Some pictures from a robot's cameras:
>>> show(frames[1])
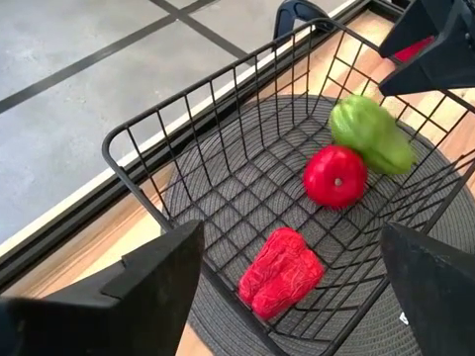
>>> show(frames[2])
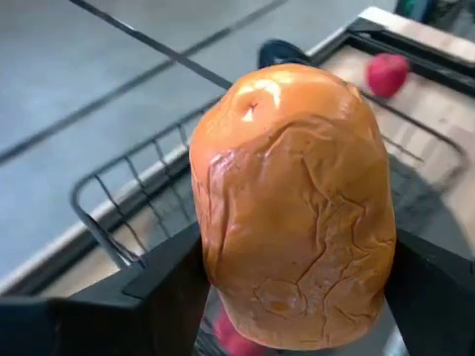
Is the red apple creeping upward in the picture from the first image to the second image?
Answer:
yes
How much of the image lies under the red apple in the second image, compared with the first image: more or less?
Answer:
more
